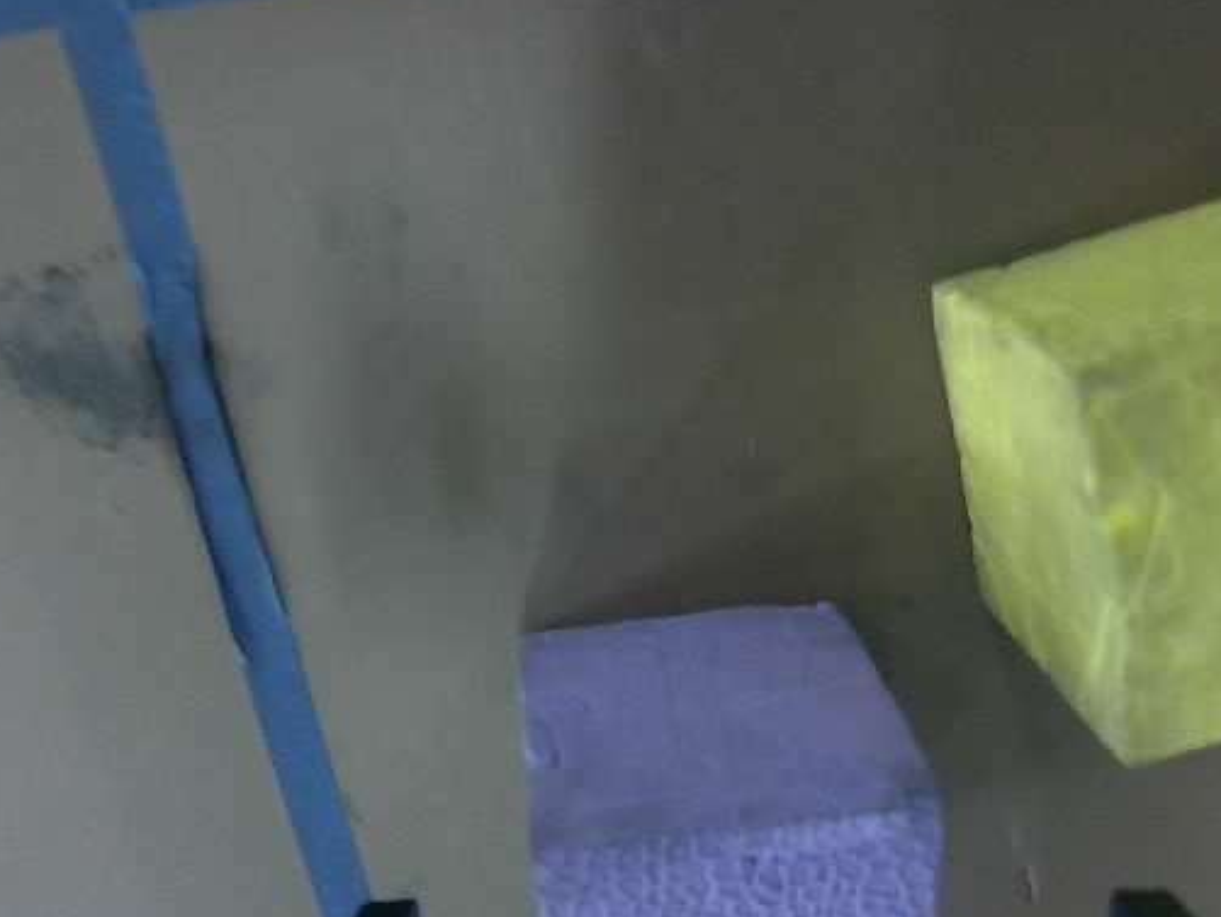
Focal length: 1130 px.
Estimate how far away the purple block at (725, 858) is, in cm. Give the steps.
True size ≈ 5.5 cm
Opposite edges: (533, 870), (943, 846)
Apparent size = √((943 − 533)² + (870 − 846)²) = 411 px
Distance from the camera = focal length × true size ÷ apparent size = 1130 × 5.5 ÷ 411 = 15.1 cm
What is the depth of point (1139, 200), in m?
0.188
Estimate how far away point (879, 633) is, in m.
0.213
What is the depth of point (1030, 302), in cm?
16.5
